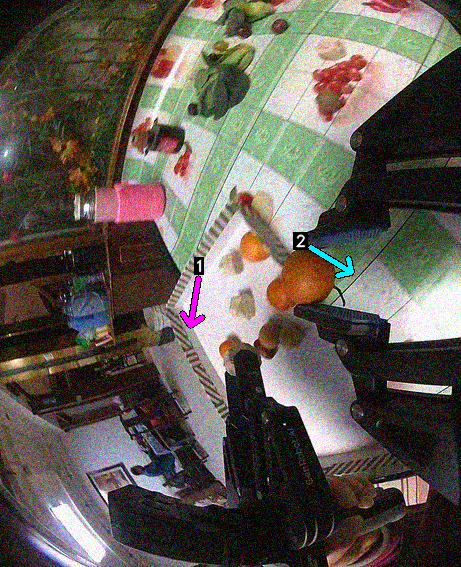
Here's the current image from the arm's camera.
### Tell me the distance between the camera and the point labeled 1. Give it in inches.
About 13.9 inches

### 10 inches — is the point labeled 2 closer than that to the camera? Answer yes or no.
Yes

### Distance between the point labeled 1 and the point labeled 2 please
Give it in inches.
About 10.6 inches

